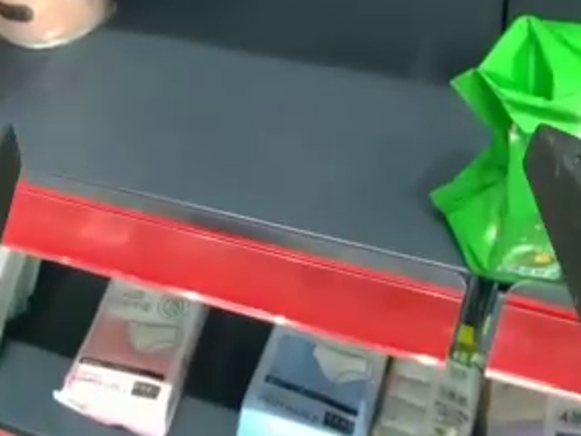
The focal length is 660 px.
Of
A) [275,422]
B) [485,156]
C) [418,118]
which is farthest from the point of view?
[275,422]

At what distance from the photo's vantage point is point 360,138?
0.361 metres

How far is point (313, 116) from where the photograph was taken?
0.372 metres

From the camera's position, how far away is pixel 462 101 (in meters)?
0.386

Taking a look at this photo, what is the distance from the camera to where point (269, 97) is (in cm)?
38.3

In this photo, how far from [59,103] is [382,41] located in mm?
205

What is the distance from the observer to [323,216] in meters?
0.318

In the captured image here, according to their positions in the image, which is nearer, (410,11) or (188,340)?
(410,11)

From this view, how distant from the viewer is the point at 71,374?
676mm

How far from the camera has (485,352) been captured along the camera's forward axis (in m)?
0.295

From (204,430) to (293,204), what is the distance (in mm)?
427

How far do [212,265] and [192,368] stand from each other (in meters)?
0.424

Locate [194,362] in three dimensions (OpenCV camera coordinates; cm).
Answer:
(-10.5, 15.3, 71.6)

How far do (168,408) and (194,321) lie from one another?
94 millimetres

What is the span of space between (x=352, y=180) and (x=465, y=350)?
0.310ft

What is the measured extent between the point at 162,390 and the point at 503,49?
526 millimetres

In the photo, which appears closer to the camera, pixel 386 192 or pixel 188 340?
pixel 386 192

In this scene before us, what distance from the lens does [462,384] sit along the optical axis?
688 millimetres

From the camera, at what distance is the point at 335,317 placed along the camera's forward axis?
309mm

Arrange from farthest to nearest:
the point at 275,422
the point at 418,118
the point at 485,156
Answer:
the point at 275,422
the point at 418,118
the point at 485,156

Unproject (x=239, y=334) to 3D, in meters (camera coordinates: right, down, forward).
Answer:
(-0.059, 0.126, 0.737)

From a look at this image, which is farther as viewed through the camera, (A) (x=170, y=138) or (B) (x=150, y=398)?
(B) (x=150, y=398)

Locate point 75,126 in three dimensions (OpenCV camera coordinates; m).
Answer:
(-0.119, -0.051, 0.356)
